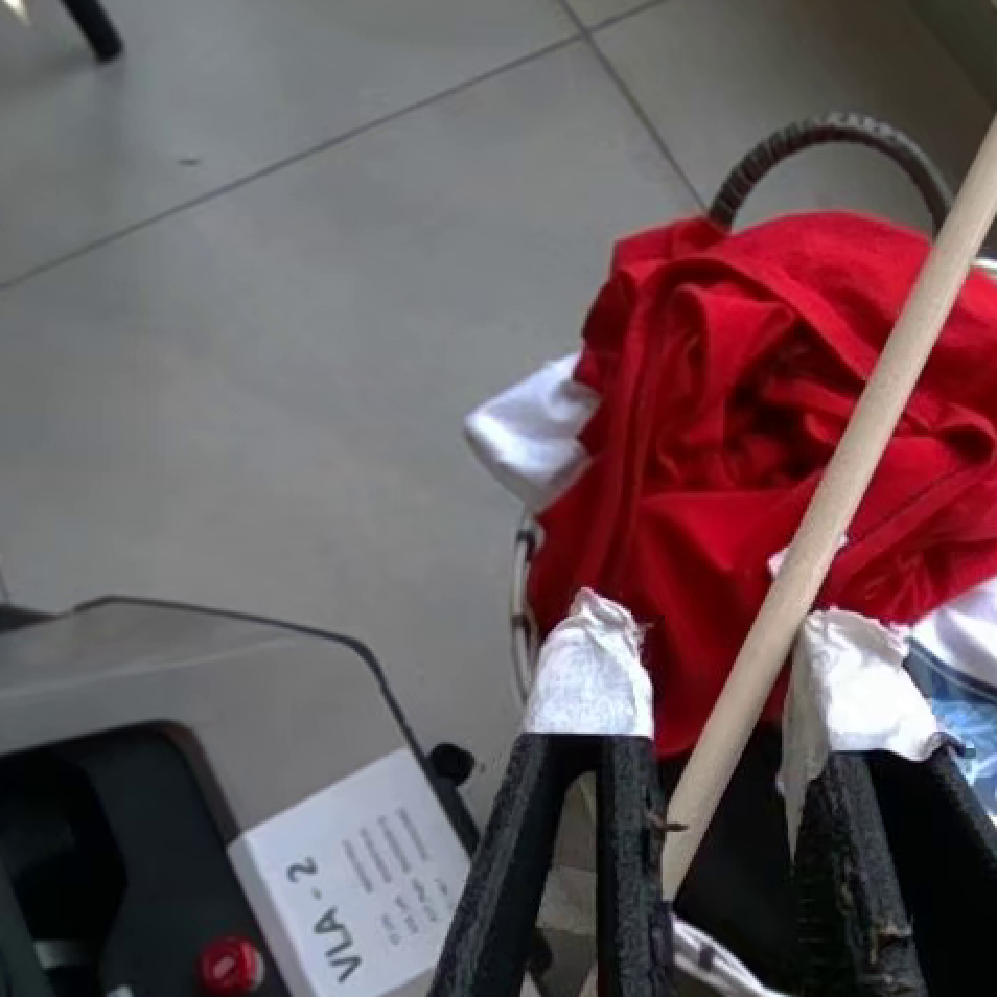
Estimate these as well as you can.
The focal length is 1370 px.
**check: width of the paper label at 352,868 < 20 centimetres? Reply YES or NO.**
YES

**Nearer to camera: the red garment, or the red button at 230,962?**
Pretty sure it's the red garment.

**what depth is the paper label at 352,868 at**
62.1 centimetres.

